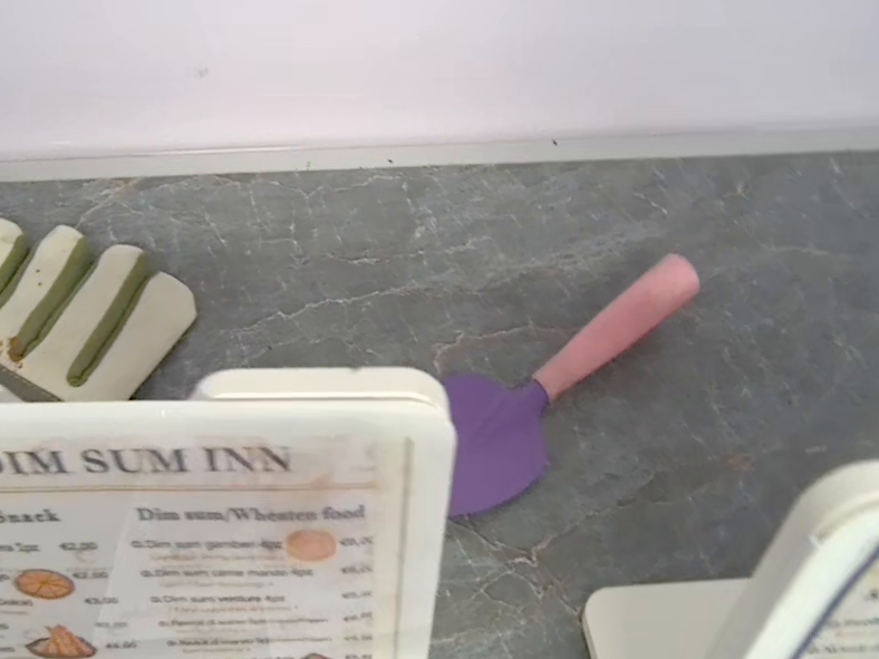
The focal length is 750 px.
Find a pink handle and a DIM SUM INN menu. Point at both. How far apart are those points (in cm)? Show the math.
Pink handle: pixel (666, 283), depth ~ 40.9 cm
DIM SUM INN menu: pixel (153, 590), depth ~ 21.9 cm
Gap in the image plane ~ 26.1 cm
Depth gap = 40.9 - 21.9 = 19.0 cm
Distance = sqrt(gap in the image plane**2 + depth gap**2) = sqrt(26.1**2 + 19.0**2) = 32.3 cm
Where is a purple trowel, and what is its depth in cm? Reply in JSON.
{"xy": [502, 459], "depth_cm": 39.6}
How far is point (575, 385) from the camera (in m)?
0.422
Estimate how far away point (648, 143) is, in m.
0.511
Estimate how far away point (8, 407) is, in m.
0.175
